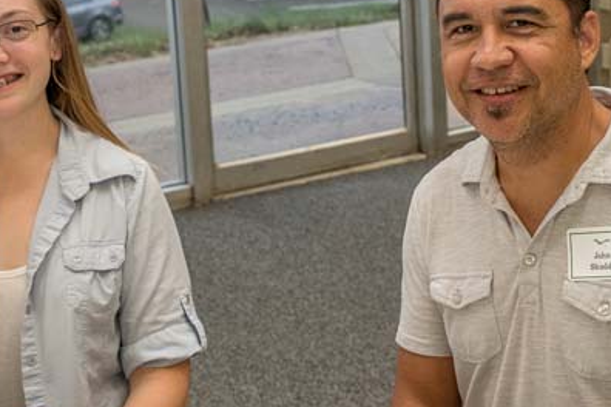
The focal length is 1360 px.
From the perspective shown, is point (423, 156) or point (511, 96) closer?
point (511, 96)

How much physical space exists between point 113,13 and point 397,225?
1336 millimetres

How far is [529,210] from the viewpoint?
1798mm

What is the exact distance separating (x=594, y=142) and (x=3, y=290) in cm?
92

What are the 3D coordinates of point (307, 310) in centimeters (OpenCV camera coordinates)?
(1, 33, 418)

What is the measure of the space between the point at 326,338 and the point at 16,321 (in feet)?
6.37

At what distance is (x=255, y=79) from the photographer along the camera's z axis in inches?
216

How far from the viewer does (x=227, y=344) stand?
3.95 m

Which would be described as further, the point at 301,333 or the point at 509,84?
the point at 301,333

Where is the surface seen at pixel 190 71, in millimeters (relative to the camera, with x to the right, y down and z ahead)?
(-441, -506, 5200)

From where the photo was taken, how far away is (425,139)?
230 inches

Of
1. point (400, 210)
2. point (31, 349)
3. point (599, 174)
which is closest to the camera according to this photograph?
point (599, 174)

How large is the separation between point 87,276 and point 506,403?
0.68m

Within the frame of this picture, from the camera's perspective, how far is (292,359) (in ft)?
12.5

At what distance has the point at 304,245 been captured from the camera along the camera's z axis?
4778mm

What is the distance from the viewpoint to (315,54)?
5622mm

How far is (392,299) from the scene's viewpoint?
424cm

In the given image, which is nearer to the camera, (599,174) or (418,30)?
(599,174)

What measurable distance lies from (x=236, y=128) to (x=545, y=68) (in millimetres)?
3797

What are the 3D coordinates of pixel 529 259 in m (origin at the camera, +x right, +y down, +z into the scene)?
(0.29, 0.07, 1.76)

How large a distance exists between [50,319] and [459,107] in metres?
0.72

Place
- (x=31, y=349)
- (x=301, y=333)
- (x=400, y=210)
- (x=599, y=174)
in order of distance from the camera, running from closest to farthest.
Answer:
1. (x=599, y=174)
2. (x=31, y=349)
3. (x=301, y=333)
4. (x=400, y=210)

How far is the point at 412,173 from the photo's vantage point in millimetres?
5595
